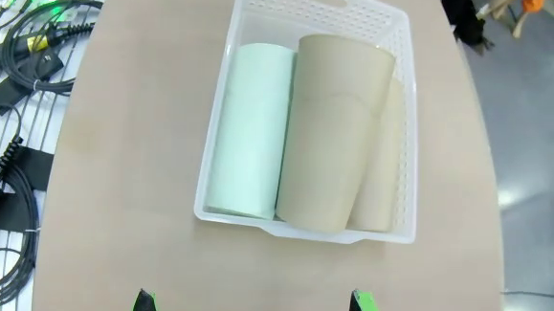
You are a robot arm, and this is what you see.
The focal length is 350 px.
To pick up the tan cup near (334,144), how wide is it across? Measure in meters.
I'd estimate 0.074 m.
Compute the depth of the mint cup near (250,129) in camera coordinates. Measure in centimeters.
30.0 cm or so.
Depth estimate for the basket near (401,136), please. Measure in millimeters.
Somewhere near 344 mm.
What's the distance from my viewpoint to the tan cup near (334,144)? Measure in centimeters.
The tan cup near (334,144) sits about 26.6 cm away.
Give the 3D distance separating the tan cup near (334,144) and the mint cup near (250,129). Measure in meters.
They're about 0.077 m apart.
